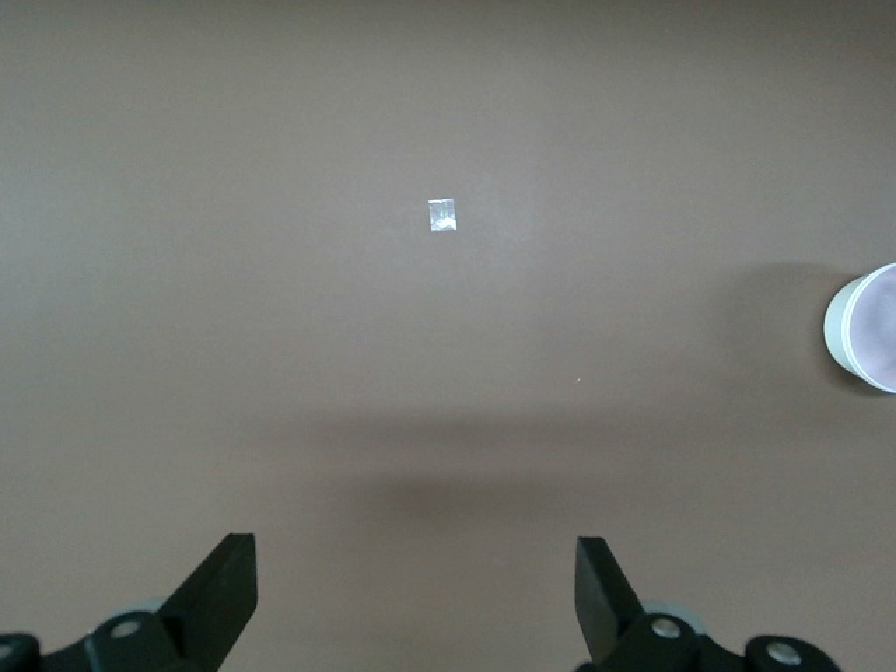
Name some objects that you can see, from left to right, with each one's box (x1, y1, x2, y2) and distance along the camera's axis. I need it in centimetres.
small silver square: [428, 199, 458, 232], 51.6 cm
white cup: [825, 263, 896, 393], 48.2 cm

